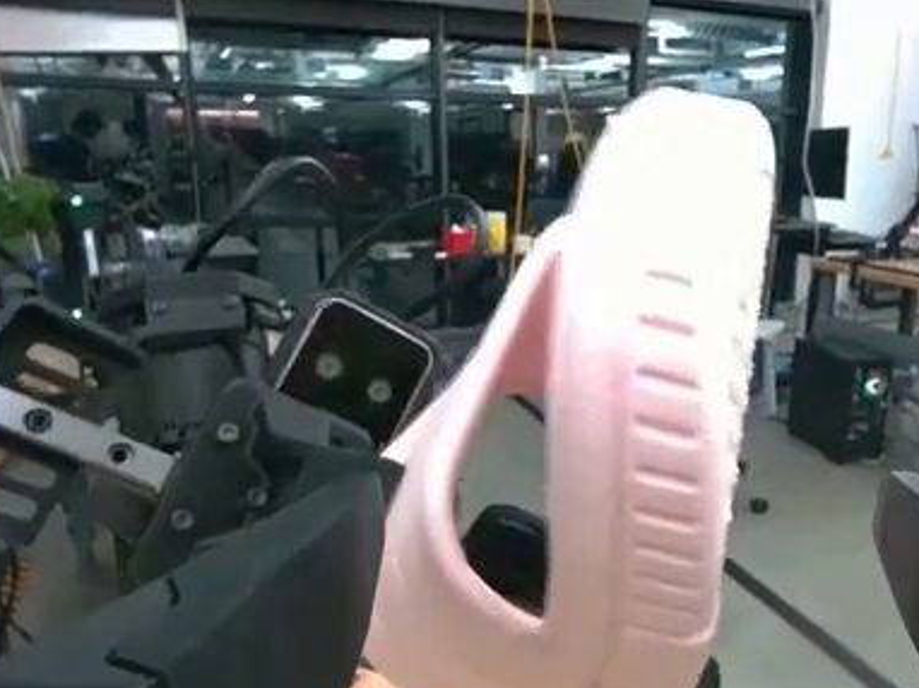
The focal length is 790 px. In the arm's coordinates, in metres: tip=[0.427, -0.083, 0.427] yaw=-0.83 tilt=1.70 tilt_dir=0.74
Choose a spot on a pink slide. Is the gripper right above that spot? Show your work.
Pink slide: pixel (617, 340)
Where the gripper would land: (653, 500)
Offset right in the image: about -0.005 m
Offset up in the image: about 0.000 m
Image right, in the arm's axes = (cos(yaw), sin(yaw)) = (cos(-0.83), sin(-0.83)) = (0.675, -0.738)
Image up, in the arm's axes = (-sin(yaw), cos(yaw)) = (0.738, 0.675)
Move = offset right * image right + offset up * image up = -0.005 * (0.675, -0.738) + 0.000 * (0.738, 0.675) = (-0.003, 0.004) m
New position = tip + move = (0.427, -0.083) + (-0.003, 0.004) = (0.424, -0.079) m
Length of the move = sqrt((-0.003)^2 + 0.004^2) = 0.005 m
Lined up (within 0.02 m)? 0.005 < 0.02, so yes
